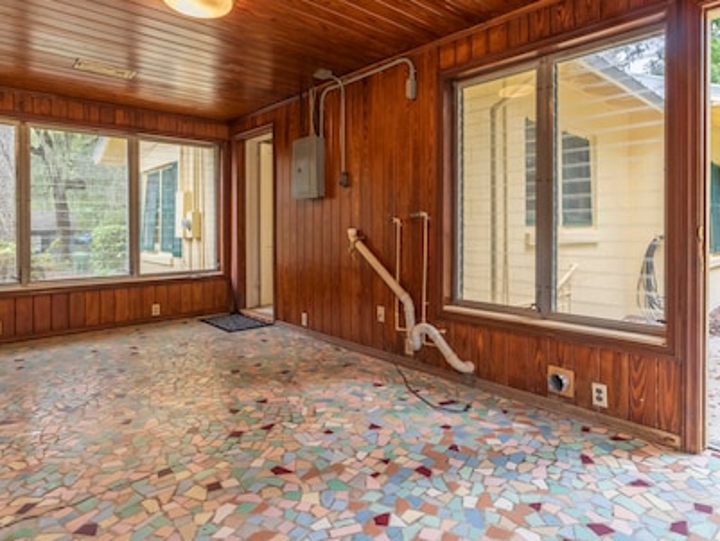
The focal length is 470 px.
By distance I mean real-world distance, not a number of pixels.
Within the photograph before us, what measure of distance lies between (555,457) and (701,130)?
169 centimetres

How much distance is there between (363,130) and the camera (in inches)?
154

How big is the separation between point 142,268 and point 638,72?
16.7 ft

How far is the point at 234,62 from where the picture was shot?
147 inches

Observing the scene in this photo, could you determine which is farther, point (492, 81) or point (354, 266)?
point (354, 266)

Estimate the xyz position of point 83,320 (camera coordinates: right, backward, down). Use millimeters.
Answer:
(-2794, -5020, 488)

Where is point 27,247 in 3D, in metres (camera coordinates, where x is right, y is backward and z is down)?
(-3.19, -4.74, -0.25)

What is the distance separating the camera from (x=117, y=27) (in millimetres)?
3139

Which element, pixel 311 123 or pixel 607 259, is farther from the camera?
pixel 311 123

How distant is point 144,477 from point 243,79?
10.9 ft

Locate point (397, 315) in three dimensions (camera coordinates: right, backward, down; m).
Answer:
(0.31, -3.71, 0.34)

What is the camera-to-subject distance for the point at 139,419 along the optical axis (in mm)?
2780

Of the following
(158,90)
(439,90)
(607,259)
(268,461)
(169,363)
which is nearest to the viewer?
(268,461)

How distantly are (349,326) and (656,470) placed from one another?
2583 mm

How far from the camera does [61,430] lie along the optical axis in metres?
2.65

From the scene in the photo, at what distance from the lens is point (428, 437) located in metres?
2.46

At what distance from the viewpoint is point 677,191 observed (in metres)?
2.16

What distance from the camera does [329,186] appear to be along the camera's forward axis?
4304 mm

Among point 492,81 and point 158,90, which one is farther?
point 158,90

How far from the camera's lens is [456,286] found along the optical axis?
11.0ft

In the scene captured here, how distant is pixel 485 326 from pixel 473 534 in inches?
61.8

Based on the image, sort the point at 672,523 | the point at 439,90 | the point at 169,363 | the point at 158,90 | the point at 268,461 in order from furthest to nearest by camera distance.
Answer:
1. the point at 158,90
2. the point at 169,363
3. the point at 439,90
4. the point at 268,461
5. the point at 672,523

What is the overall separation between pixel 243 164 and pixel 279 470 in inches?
169
